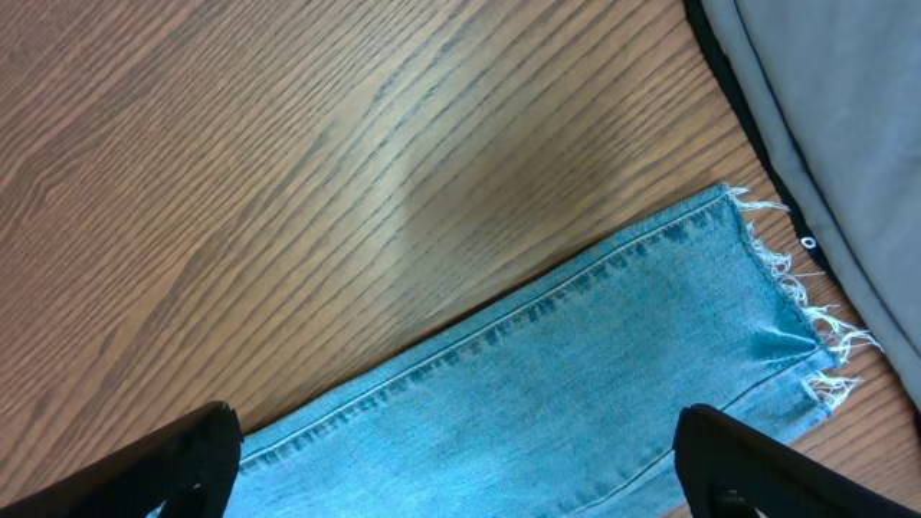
**Question:** To place the grey cloth at [823, 55] at the denim at [510, 423], which direction across the image would it travel, left or right?
**Answer:** Left

**Question:** Seen in this image, does the gripper lie right or left of the frayed hem at [845, 337]?
**Answer:** Left

**Question:** can you tell me if the grey cloth at [823, 55] is down or up from the denim at [510, 423] in the picture?
**Answer:** Up

**Question:** Which way in the image, up or down, should the robot move the frayed hem at [845, 337] to put it at the denim at [510, 423]?
**Answer:** Down

